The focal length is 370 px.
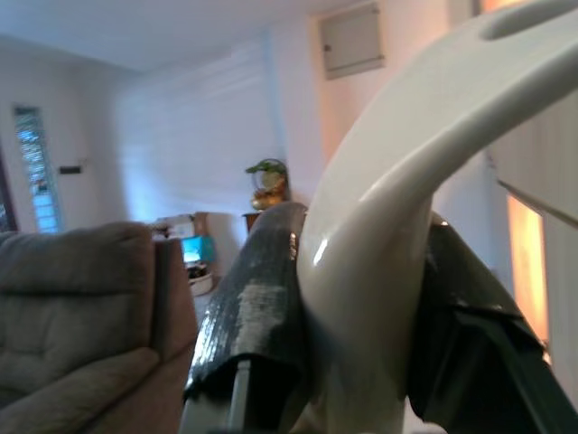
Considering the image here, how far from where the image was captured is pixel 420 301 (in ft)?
0.212

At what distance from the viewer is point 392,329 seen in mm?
61

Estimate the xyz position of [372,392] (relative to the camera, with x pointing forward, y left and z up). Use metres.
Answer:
(0.065, -0.015, -0.033)

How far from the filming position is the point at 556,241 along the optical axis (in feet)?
3.158

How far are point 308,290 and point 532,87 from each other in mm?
44

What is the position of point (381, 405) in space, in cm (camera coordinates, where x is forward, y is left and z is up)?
(6.7, -1.7, -3.6)

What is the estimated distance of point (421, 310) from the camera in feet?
0.214

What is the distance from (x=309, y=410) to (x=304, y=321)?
1.9cm

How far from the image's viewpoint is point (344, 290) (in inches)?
2.21

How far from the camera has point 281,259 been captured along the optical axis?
0.212 ft

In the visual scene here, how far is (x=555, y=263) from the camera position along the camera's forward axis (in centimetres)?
97.8

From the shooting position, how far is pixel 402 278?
0.057m

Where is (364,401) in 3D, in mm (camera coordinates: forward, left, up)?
(65, -13, -34)

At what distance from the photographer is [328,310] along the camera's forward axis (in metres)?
0.058
